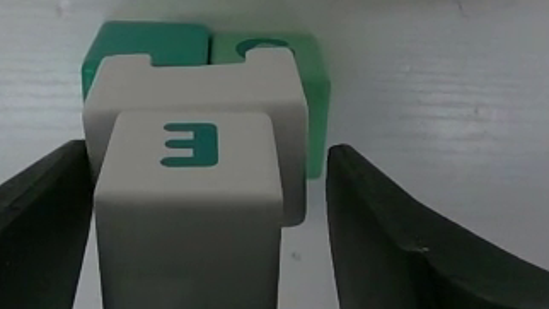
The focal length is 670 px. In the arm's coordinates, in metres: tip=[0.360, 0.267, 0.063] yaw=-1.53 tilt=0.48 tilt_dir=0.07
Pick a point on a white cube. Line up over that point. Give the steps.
White cube: at (190, 188)
Spot straight below the gripper: (207, 159)
Offset right in the picture ~ 0.000 m
Offset up in the picture ~ 0.016 m (measured parallel to the ground, though from here the point appears below the landing spot)
Picture right, in the arm's axes = (cos(yaw), sin(yaw)) = (cos(-1.53), sin(-1.53)) = (0.041, -0.999)
Picture up, in the arm's axes = (-sin(yaw), cos(yaw)) = (0.999, 0.041)
Move = offset right * picture right + offset up * picture up = 0.000 * (0.041, -0.999) + 0.016 * (0.999, 0.041) = (0.016, 0.001) m
Goal = tip + move = (0.360, 0.267) + (0.016, 0.001) = (0.376, 0.268) m
Length of the move = sqrt(0.016**2 + 0.001**2) = 0.016 m
Lined up before the move (within 0.02 m)? 0.016 < 0.02, so yes
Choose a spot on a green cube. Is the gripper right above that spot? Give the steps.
Green cube: at (174, 43)
Spot straight below the gripper: (207, 159)
Offset right in the picture ~ -0.010 m
Offset up in the picture ~ 0.015 m
Picture right, in the arm's axes = (cos(yaw), sin(yaw)) = (cos(-1.53), sin(-1.53)) = (0.041, -0.999)
Picture up, in the arm's axes = (-sin(yaw), cos(yaw)) = (0.999, 0.041)
Move = offset right * picture right + offset up * picture up = -0.010 * (0.041, -0.999) + 0.015 * (0.999, 0.041) = (0.015, 0.011) m
Goal = tip + move = (0.360, 0.267) + (0.015, 0.011) = (0.375, 0.278) m
Length of the move = sqrt(0.015**2 + 0.011**2) = 0.019 m
Lined up (within 0.02 m)? 0.019 < 0.02, so yes
